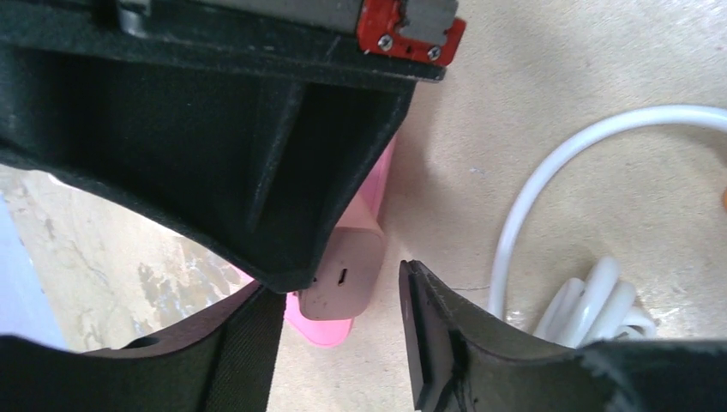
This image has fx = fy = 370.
Compute the norm of the vector from pixel <635, 323> to pixel <441, 52>.
A) 7.9 centimetres B) 13.3 centimetres C) 22.2 centimetres
-> B
From where this photo was taken, how far away is pixel <369, 359>?
A) 14.3 centimetres B) 21.8 centimetres C) 33.3 centimetres D) 50.9 centimetres
-> B
How far is pixel <245, 98> to pixel <589, 257>?
A) 15.4 centimetres B) 23.9 centimetres
-> A
Work out how far pixel <699, 281> is from the camera's viewpoint.
A) 14.4 centimetres B) 9.6 centimetres
-> A
please estimate depth for pixel <214, 144>
A) 12.0 centimetres B) 7.7 centimetres
-> B
What distance is there between pixel <214, 144> and pixel <699, 281>?
A) 10.4 centimetres B) 18.0 centimetres
-> B
What's the depth of pixel <441, 52> in this frame?
A) 11.8 centimetres B) 6.2 centimetres
-> B
I'd like the distance from the camera to pixel <245, 98>.
A) 7.4 centimetres B) 13.8 centimetres
-> A
